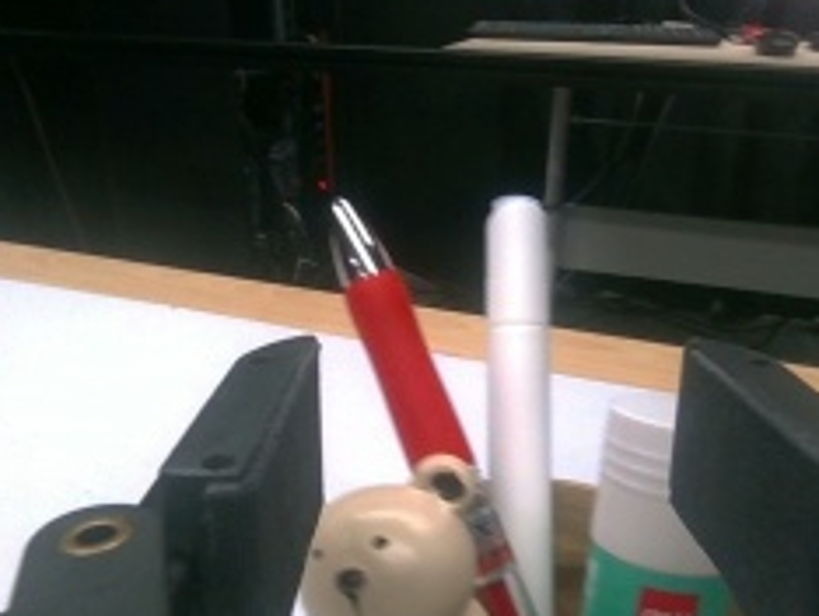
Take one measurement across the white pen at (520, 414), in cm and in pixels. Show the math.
Real size ≈ 1.2 cm
Endpoints: (488, 414), (547, 414)
Apparent size = 547 - 488 = 59 px
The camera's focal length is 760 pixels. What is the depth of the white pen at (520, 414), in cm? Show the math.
Distance = focal length × real size / apparent size = 760 × 1.2 / 59 = 15.5 cm
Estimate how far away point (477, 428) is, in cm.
32.4
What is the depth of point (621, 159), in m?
1.958
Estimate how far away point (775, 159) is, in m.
1.870
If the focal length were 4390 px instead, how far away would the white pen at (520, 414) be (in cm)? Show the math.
Distance = focal length × real size / apparent size = 4390 × 1.2 / 59 = 89.3 cm
